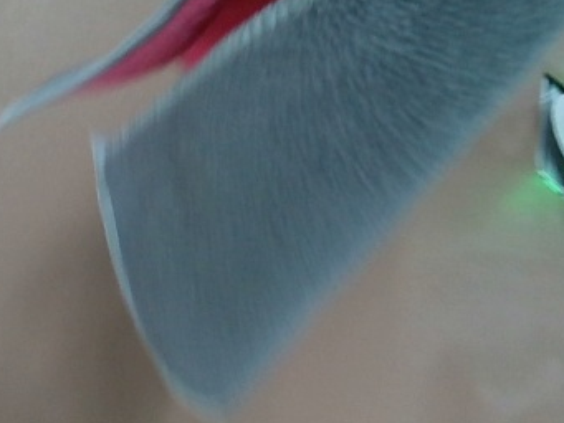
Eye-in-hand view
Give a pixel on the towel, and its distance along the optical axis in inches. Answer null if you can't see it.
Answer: (348, 157), 6.7 inches
